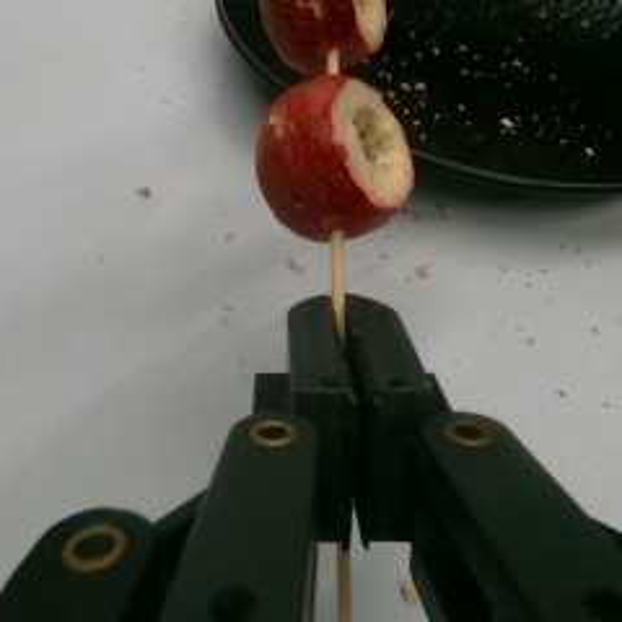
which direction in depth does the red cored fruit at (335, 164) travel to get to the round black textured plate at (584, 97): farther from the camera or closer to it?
farther

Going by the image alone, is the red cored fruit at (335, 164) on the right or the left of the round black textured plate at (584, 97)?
left

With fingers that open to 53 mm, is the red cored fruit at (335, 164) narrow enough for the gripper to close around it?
yes

